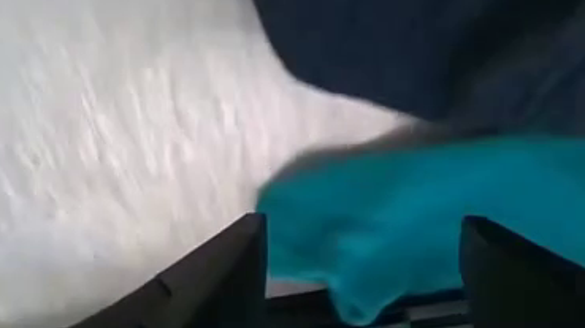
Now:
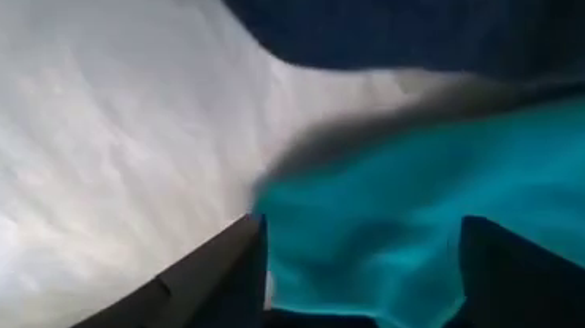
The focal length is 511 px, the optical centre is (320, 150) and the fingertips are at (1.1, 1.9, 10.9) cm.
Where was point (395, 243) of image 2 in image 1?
[353, 237]
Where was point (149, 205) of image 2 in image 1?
[189, 192]
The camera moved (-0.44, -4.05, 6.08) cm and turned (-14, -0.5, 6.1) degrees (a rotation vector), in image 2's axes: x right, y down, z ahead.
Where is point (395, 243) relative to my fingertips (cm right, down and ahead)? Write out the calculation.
Same point in image 1: (353, 237)
Lens distortion: small
Without the rotation = (353, 237) rotated by (14, 0.5, -6.1) degrees = (359, 107)
Parallax in y = 107 - 243 = -136 px
Pixels from centre = 107 - 150 = -43 px
Depth = (focal length * move down - pixels from centre * move ahead) / parallax = (511 * (-4.05) - (-43) * 6.08) / (-136) = (-2069.55 - (-261.44)) / (-136) = -1808.11 / (-136) = 13.3 cm
Right of the camera = (x - centre x) * depth / focal length = (395 - 320) * 13.3 / 511 = 2.0 cm
Down from the camera = (y - centre y) * depth / focal length = (243 - 150) * 13.3 / 511 = 2.4 cm
Offset = (right, down, depth) - fingertips = (2.0, 2.4, 13.3) - (1.1, 1.9, 10.9) = (0.9, 0.5, 2.4) cm
Between the fingers? no
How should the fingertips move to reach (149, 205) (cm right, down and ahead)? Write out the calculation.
Same point in image 1: (189, 192)
Lens distortion: small
Without the rotation = (189, 192) rotated by (14, 0.5, -6.1) degrees = (191, 80)
Parallax in y = 80 - 205 = -125 px
Pixels from centre = 80 - 150 = -70 px
Depth = (focal length * move down - pixels from centre * move ahead) / parallax = (511 * (-4.05) - (-70) * 6.08) / (-125) = (-2069.55 - (-425.6)) / (-125) = -1643.95 / (-125) = 13.2 cm
Right of the camera = (x - centre x) * depth / focal length = (149 - 320) * 13.2 / 511 = -4.4 cm
Down from the camera = (y - centre y) * depth / focal length = (205 - 150) * 13.2 / 511 = 1.4 cm
Offset = (right, down, depth) - fingertips = (-4.4, 1.4, 13.2) - (1.1, 1.9, 10.9) = (-5.5, -0.5, 2.3) cm
Between the fingers? no
